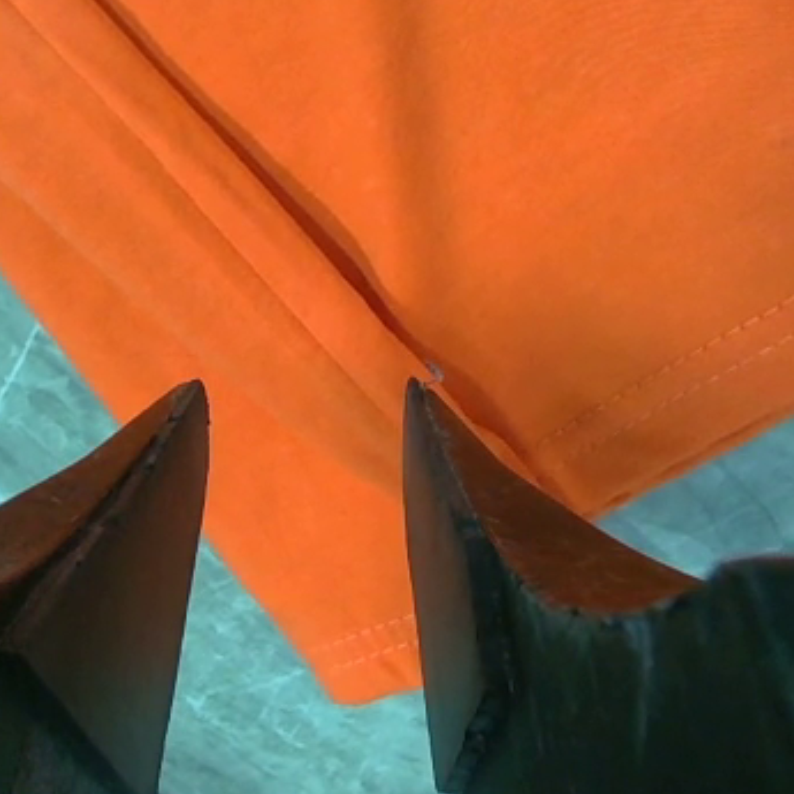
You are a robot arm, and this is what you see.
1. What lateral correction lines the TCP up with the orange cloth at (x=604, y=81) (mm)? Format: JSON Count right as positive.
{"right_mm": 53}
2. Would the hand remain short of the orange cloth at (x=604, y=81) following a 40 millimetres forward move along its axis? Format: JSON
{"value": true}
